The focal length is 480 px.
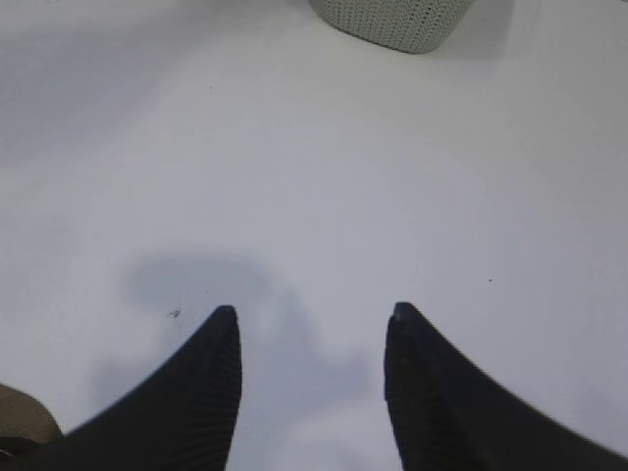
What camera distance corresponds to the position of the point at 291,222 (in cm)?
35.4

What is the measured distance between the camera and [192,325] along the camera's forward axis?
310mm

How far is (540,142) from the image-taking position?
0.42 metres

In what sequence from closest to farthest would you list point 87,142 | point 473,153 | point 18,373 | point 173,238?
point 18,373 → point 173,238 → point 87,142 → point 473,153

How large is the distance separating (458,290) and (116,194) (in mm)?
254

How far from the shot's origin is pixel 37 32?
40.5 cm

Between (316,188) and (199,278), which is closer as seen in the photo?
(199,278)

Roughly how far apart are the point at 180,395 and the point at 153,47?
396 mm

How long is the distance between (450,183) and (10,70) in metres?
0.36

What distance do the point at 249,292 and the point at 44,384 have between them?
0.13 metres

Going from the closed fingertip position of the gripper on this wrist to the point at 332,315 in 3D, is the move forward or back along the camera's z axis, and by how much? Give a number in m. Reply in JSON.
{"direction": "forward", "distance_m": 0.204}

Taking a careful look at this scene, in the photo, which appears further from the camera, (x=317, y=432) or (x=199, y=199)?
(x=199, y=199)

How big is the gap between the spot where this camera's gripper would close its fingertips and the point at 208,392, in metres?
0.04

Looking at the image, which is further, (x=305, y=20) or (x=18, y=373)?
(x=305, y=20)

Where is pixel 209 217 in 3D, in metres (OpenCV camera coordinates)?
(-0.077, 0.000, 0.347)

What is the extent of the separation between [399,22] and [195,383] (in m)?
0.40

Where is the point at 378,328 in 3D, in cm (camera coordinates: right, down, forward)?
(4.2, 7.5, 32.5)

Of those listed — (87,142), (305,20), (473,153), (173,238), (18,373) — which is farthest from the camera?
(305,20)

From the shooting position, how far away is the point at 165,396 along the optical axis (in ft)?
0.26

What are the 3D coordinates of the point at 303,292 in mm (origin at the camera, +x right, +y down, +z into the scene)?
(-8, 52, 330)

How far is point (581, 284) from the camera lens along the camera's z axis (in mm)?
362

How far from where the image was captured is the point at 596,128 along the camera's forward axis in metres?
0.44

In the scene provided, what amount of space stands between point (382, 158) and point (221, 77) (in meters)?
0.15

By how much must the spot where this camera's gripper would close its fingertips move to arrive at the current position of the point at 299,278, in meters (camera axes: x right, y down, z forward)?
(-0.010, 0.017, 0.213)

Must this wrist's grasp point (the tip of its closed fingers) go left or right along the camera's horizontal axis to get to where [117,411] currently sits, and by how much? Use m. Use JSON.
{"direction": "left", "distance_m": 0.030}

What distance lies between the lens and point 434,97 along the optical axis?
0.43m

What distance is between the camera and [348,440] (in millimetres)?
291
